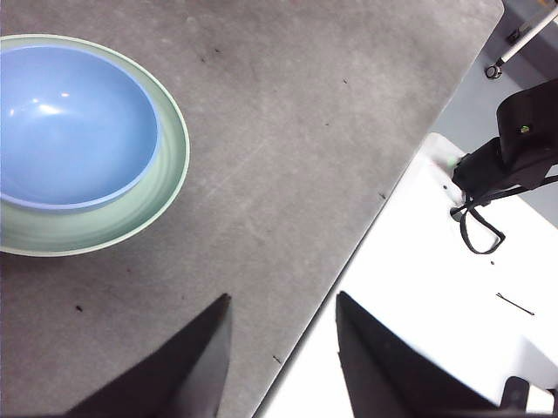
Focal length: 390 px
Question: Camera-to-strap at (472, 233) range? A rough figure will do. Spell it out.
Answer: four hundred eighty-two millimetres

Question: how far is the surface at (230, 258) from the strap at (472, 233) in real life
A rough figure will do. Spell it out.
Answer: three hundred four millimetres

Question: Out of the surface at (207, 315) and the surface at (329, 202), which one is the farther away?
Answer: the surface at (329, 202)

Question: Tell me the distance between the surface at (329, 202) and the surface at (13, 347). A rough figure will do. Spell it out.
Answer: two hundred ninety-four millimetres

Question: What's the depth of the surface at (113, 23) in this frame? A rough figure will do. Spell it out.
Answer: four hundred millimetres

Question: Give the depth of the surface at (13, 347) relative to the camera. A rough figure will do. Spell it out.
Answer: two hundred sixty-six millimetres

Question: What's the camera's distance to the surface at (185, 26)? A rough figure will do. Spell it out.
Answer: four hundred thirty-four millimetres

